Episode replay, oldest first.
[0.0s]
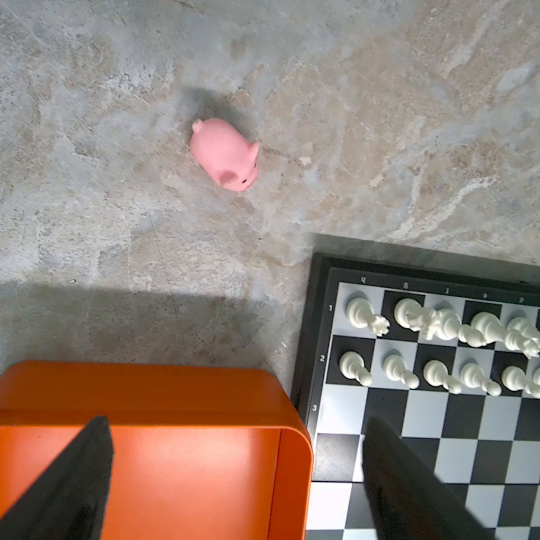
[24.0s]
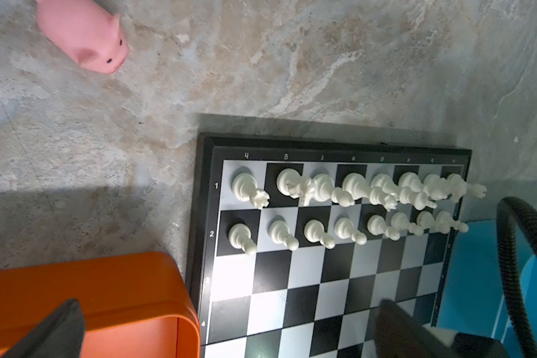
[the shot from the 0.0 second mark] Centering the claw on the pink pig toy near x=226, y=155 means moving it 0.1 inches to the left and 0.9 inches up.
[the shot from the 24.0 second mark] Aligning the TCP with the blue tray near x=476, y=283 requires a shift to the right.
